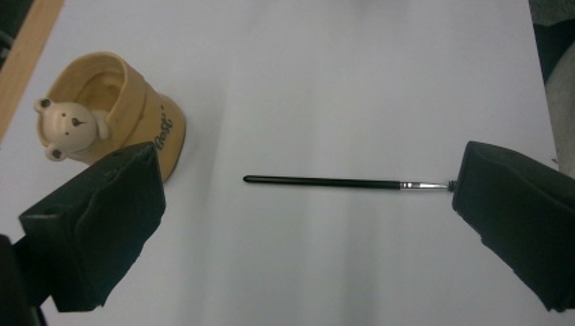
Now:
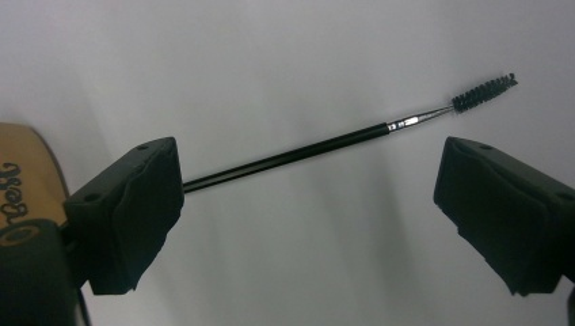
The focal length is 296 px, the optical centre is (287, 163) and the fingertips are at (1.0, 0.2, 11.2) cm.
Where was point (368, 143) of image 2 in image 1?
[382, 191]
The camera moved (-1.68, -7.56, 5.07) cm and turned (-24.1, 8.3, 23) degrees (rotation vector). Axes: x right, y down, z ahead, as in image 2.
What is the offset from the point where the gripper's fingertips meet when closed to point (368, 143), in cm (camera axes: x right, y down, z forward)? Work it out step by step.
In image 1: (382, 191)
Lens distortion: small
With the camera's turn undone = (382, 191) rotated by (24.1, -8.3, -23) degrees = (320, 34)
Shift in y = 34 − 143 = -109 px
Pixels from centre = 34 − 163 = -129 px
Depth = (focal length × move down − pixels from centre × move ahead) / shift = (296 × (-7.56) − (-129) × 5.07) / (-109) = (-2237.76 − (-654.03)) / (-109) = -1583.73 / (-109) = 14.5 cm
Right of the camera = (x − centre x) × depth / focal length = (368 − 287) × 14.5 / 296 = 4.0 cm
Down from the camera = (y − centre y) × depth / focal length = (143 − 163) × 14.5 / 296 = -1.0 cm
From the fingertips = (right, down, depth) − fingertips = (4.0, -1.0, 14.5) − (1.0, 0.2, 11.2) = (3.0, -1.2, 3.3) cm
Would closing now pinch that exact spot? no
